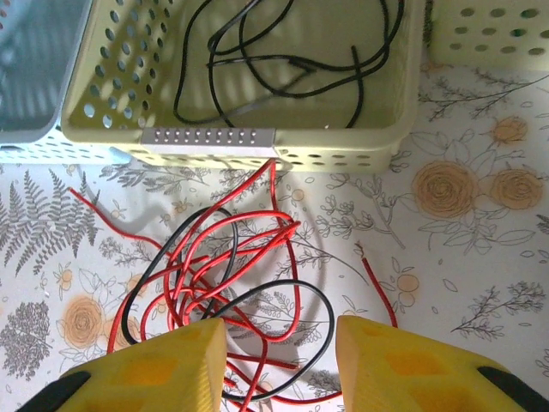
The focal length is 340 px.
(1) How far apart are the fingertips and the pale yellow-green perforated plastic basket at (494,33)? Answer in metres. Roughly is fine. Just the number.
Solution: 0.21
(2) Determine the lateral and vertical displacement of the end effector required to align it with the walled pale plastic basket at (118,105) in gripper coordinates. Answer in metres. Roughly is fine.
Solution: left by 0.12, up by 0.04
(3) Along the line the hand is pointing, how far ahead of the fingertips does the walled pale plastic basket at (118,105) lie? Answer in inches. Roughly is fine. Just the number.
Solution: 7
